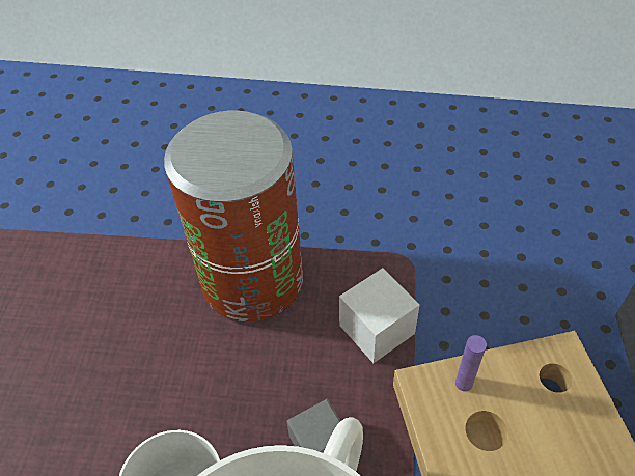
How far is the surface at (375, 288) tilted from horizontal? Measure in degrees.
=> approximately 0°
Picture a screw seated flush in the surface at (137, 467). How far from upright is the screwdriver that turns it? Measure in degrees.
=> approximately 90°
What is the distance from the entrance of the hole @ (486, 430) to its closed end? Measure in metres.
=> approximately 0.015 m
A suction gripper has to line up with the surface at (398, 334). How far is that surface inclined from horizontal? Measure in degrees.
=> approximately 90°
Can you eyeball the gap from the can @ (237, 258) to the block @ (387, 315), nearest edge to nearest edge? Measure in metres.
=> approximately 0.033 m
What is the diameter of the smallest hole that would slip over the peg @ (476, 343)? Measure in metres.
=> approximately 0.010 m
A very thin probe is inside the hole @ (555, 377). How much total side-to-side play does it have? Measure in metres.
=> approximately 0.018 m
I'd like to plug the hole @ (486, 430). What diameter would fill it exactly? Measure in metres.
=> approximately 0.022 m
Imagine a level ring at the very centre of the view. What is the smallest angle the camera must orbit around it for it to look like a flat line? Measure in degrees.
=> approximately 52°
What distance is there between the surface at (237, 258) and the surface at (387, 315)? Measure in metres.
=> approximately 0.092 m
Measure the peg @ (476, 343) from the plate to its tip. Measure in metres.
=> approximately 0.045 m
